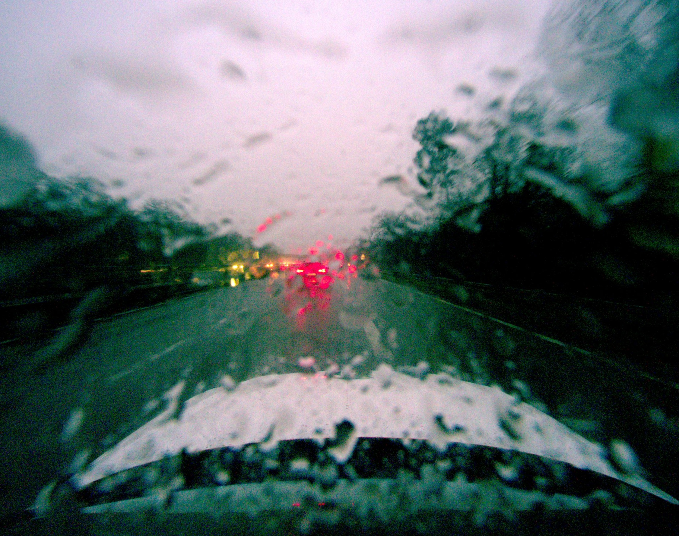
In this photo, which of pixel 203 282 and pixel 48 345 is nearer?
pixel 48 345

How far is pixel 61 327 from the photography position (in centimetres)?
723

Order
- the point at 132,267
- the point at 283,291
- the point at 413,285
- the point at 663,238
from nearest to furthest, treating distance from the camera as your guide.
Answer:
the point at 663,238
the point at 132,267
the point at 283,291
the point at 413,285

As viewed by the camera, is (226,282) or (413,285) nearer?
(413,285)

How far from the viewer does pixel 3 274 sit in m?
7.82

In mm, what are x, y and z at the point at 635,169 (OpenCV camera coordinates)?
(5535, -1815, 5323)

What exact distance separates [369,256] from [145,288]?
39.8 meters

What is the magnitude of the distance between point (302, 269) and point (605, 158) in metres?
12.9

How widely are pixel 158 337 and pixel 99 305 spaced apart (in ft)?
18.2

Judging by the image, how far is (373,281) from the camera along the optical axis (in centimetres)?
5031

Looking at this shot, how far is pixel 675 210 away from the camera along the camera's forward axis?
5.01m

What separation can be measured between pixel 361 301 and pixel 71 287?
42.9 m

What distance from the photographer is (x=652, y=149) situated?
5.15m

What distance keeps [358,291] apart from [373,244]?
27.9ft

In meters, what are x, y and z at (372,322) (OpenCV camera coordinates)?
(0.82, 1.34, 7.34)

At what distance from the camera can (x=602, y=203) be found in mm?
5630

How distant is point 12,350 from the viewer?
531 centimetres

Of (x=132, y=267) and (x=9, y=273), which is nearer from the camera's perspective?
(x=9, y=273)

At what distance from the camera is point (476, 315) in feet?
27.9

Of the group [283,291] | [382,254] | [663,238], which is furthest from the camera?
[382,254]

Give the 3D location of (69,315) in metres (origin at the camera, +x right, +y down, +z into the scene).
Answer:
(-7.63, 1.31, 8.44)

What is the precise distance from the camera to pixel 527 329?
6.46 meters

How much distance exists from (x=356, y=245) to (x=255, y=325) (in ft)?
144
